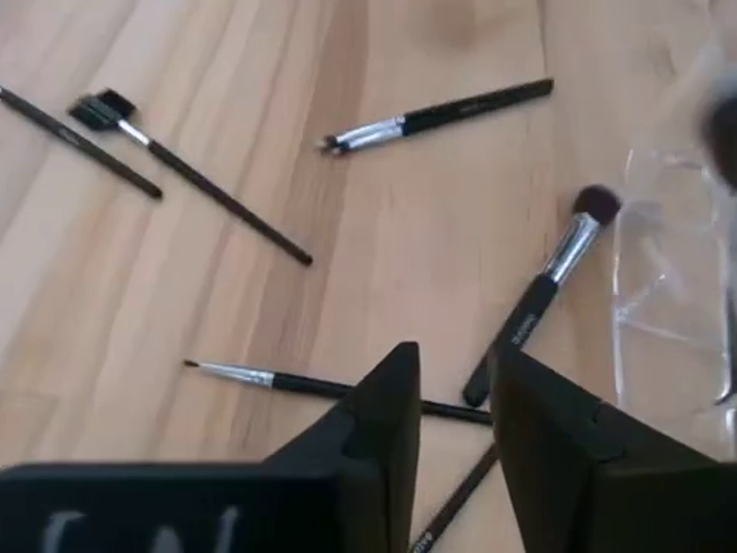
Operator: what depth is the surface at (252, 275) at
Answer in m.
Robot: Looks like 0.23 metres.
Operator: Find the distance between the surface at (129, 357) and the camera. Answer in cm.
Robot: The depth is 21 centimetres.
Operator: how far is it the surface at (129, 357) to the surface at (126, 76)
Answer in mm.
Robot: Around 166 millimetres, point to point.
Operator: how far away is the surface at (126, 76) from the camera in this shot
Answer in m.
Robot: Around 0.28 metres.
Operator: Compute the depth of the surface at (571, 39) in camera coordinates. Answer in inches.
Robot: Depth: 13 inches.
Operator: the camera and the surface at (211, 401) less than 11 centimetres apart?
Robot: No
